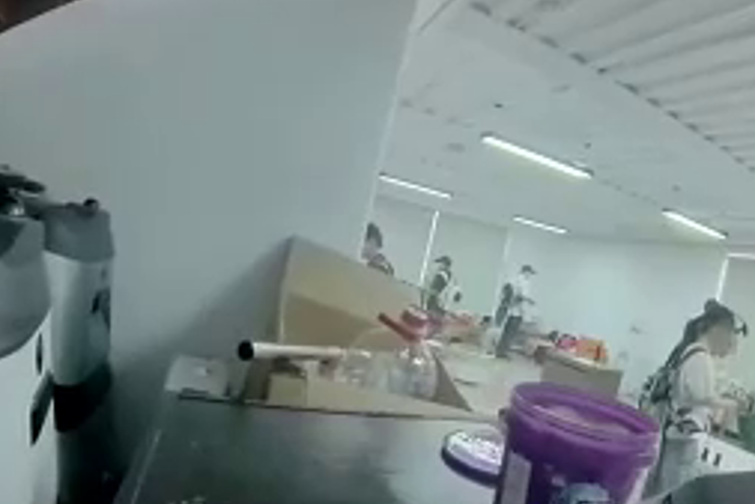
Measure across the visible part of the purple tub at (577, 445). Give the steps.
True size ≈ 14.2 cm
Opposite edges: (505, 447), (651, 462)
Apparent size = sqrt((651 - 505)^2 + (462 - 447)^2) = 147 px
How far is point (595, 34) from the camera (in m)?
2.27
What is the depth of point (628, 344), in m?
5.25
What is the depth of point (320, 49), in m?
1.45
